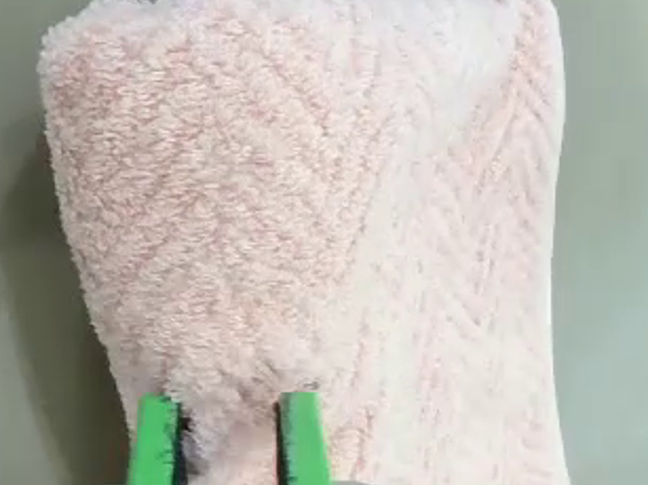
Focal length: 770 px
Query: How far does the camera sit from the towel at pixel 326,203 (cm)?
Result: The camera is 15.8 centimeters from the towel at pixel 326,203.
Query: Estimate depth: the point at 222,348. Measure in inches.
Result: I'd estimate 6.1 inches.
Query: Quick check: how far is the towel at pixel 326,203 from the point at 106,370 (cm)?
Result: Just about 10.0 centimeters.
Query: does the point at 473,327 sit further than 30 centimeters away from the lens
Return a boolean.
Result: False
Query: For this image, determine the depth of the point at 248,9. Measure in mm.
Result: The camera is 143 millimeters from the point at 248,9.
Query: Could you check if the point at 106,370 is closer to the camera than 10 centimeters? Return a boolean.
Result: False
